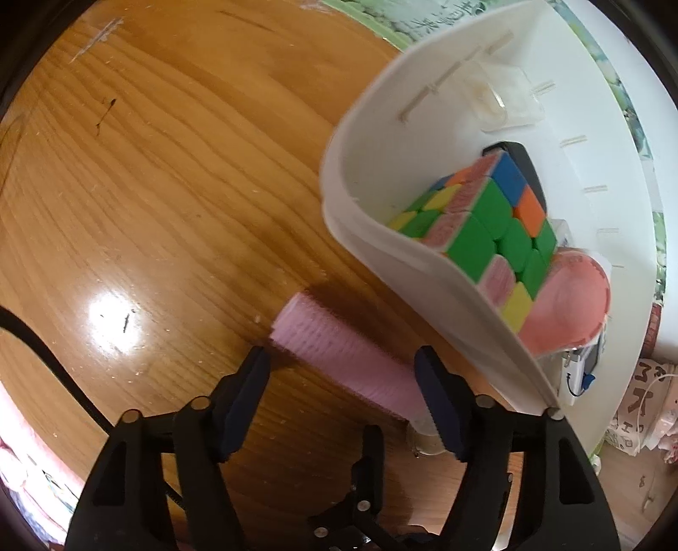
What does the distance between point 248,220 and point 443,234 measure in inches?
3.27

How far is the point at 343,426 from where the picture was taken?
0.136 metres

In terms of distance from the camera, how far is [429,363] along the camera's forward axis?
96 mm

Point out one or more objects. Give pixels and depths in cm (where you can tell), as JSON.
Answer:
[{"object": "white bin", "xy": [423, 288]}, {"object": "pink hair roller", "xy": [343, 356], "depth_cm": 10.5}, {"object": "colour cube", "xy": [487, 224], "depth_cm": 7.7}, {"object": "pink disc", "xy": [568, 305]}]

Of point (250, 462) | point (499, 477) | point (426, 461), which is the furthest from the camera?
point (426, 461)

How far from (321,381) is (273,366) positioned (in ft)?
0.086

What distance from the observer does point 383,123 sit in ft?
0.386

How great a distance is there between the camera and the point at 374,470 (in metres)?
0.114

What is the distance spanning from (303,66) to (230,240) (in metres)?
0.105

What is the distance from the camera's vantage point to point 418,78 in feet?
0.383

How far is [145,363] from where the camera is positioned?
4.15 inches

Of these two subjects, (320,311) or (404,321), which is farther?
(404,321)

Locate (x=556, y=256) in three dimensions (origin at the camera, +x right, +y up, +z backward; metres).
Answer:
(0.100, 0.012, -0.089)

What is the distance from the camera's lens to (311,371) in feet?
0.418

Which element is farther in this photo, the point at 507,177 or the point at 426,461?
the point at 426,461

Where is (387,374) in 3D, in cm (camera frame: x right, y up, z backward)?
(2.1, -4.1, -11.0)

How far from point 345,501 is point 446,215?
5.85 inches

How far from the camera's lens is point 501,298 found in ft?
0.268
